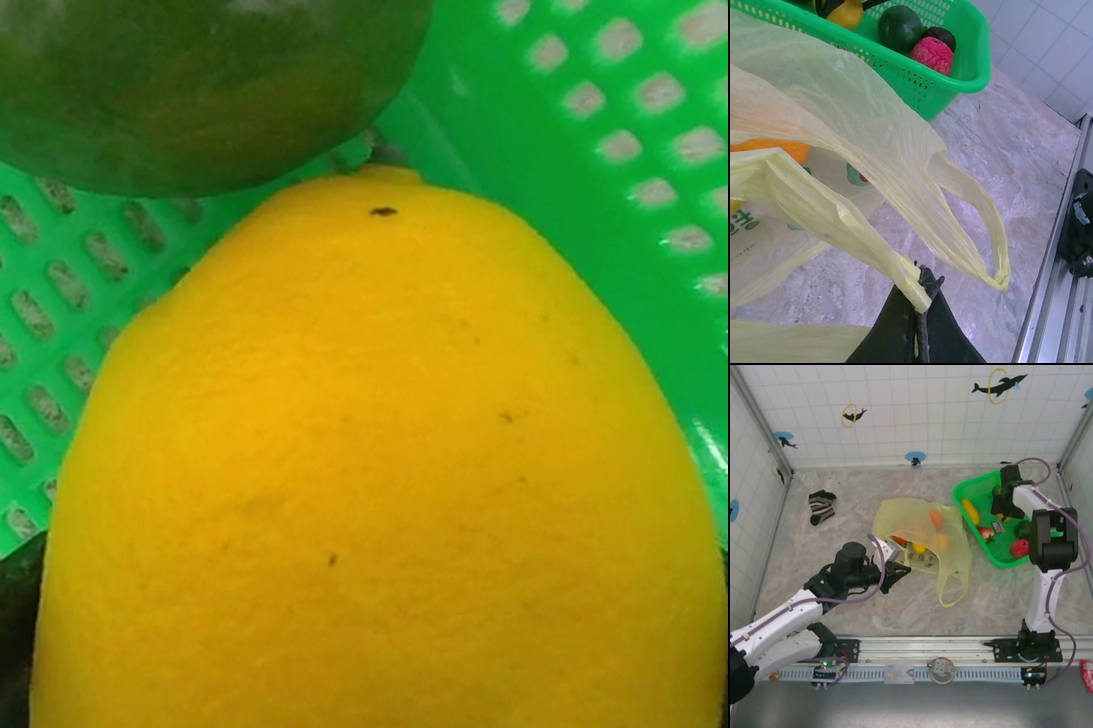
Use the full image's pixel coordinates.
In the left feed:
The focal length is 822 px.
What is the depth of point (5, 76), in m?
0.068
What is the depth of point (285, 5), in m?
0.067
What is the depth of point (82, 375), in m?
0.115
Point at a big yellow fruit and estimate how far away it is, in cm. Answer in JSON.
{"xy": [381, 503], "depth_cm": 6.4}
